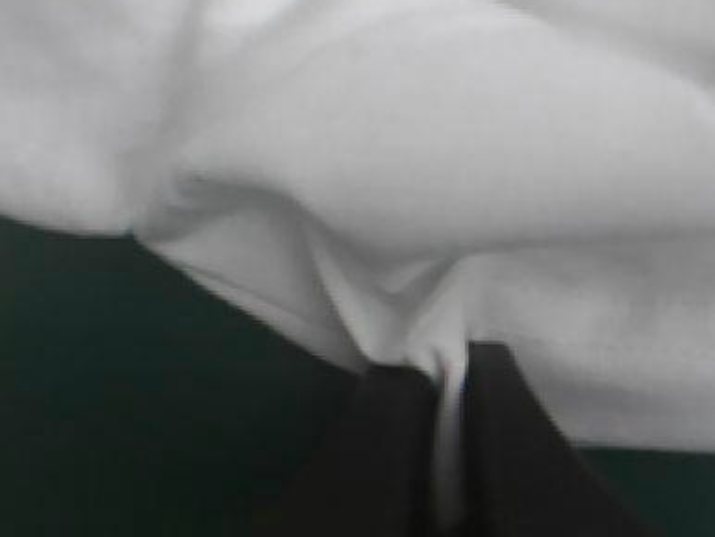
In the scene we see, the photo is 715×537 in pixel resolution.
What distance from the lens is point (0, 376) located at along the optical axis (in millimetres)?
143

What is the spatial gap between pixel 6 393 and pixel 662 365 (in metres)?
0.095

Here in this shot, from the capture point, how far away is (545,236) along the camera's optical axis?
0.119 metres

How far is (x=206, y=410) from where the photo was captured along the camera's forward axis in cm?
13.8

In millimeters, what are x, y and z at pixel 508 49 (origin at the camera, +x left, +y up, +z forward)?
(-20, 30, 121)

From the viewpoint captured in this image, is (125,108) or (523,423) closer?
(523,423)

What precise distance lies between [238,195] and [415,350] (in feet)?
0.110

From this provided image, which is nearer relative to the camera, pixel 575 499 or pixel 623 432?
pixel 575 499

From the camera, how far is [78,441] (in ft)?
0.466

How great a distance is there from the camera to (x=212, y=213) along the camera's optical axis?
0.433ft

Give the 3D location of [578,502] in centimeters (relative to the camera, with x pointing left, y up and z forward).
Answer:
(-2.0, -2.1, 8.3)

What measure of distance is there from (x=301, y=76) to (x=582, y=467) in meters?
0.063

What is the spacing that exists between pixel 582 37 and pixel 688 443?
5.7 cm

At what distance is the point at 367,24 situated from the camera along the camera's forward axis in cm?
12.3

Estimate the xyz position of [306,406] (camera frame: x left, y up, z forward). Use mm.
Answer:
(7, -20, 136)

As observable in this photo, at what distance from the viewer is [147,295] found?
0.139m

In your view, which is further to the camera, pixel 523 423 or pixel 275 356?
pixel 275 356

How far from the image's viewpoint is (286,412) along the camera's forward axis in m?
0.136

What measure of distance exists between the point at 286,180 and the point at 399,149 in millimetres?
15

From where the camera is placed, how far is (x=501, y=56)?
12.0 cm

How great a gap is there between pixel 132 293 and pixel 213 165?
1.07 inches
